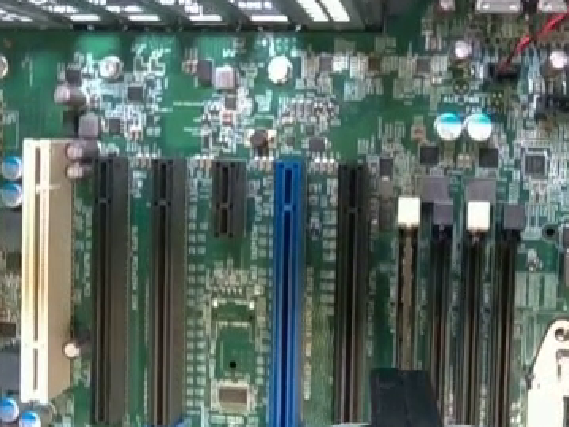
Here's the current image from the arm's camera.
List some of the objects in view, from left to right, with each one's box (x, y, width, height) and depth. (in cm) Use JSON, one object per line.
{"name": "cylindrical capacitor", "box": [0, 156, 24, 25], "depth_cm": 20.8}
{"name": "black RAM slot", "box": [92, 157, 40, 268], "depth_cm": 20.7}
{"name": "black RAM slot", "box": [211, 160, 36, 78], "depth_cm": 20.1}
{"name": "black expansion slot", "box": [334, 163, 35, 259], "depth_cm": 20.1}
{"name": "cylindrical capacitor", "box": [434, 113, 29, 28], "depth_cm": 19.4}
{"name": "cylindrical capacitor", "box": [463, 113, 30, 30], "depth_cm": 19.3}

